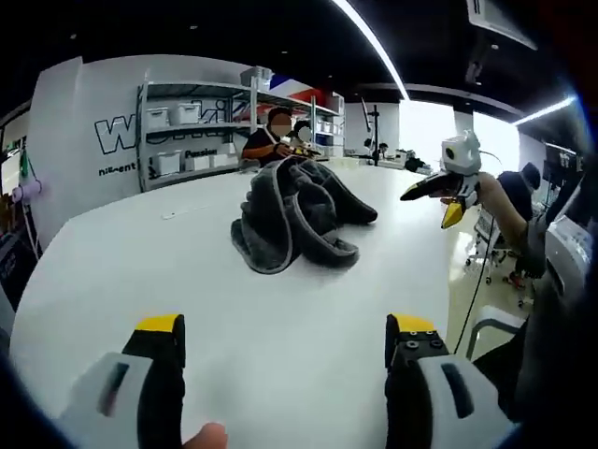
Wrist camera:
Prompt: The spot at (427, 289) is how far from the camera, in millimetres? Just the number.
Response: 205

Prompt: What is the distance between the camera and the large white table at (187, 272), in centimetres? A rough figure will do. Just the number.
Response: 25

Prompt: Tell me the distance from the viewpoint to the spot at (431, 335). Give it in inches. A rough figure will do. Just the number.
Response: 3

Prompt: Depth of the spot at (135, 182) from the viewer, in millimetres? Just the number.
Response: 2025

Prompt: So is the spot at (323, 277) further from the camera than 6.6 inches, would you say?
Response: Yes

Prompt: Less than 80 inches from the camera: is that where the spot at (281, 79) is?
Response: No

